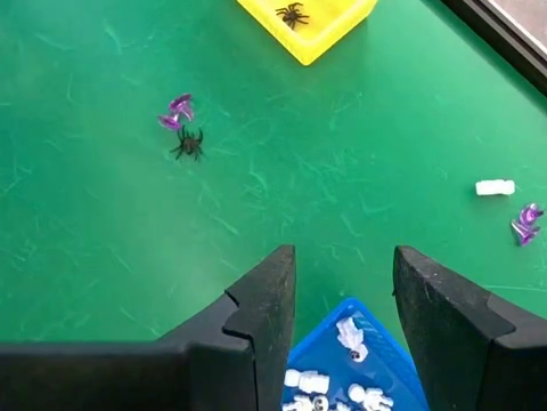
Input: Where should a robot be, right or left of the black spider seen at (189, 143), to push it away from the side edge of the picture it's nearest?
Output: Left.
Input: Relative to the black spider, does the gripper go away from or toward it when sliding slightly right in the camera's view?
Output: Away from.
